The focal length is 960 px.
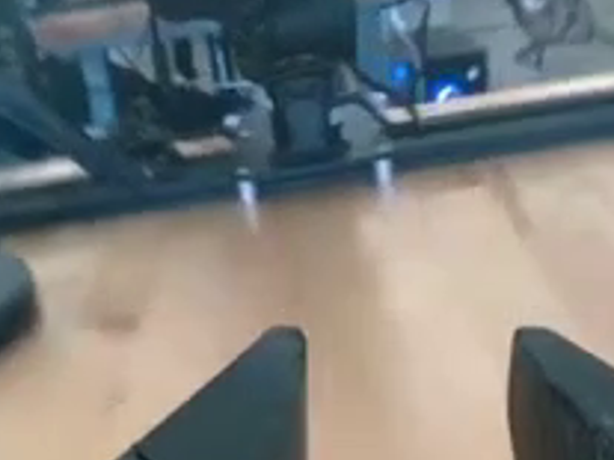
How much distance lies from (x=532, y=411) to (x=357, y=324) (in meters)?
0.434

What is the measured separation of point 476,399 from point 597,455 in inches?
14.77

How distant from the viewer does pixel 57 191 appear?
0.800 m

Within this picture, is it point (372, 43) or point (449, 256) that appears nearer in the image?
point (449, 256)

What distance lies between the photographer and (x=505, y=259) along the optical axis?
58.7 centimetres

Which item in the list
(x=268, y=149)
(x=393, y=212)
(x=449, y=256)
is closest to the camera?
(x=449, y=256)

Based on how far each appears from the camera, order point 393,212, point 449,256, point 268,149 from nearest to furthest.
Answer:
point 449,256 < point 393,212 < point 268,149

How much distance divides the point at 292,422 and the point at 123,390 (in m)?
0.436

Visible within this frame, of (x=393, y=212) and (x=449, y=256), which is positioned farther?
(x=393, y=212)

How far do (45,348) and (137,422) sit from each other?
0.380 feet

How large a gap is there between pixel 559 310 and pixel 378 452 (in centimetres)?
15.3

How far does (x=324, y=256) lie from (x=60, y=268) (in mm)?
193

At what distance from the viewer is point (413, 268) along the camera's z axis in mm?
597

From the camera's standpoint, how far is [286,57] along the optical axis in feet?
2.355

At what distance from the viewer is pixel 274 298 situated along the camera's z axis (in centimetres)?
58.4

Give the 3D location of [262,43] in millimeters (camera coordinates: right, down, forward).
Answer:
(-32, -136, 702)

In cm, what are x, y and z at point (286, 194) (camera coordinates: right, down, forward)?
(-1.6, -2.8, 75.7)

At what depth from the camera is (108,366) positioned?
53.4 cm

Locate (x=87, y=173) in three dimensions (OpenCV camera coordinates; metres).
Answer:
(-0.187, -0.048, 0.828)

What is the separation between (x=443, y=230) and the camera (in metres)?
0.647

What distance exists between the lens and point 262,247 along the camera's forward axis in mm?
665

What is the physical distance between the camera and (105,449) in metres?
0.457
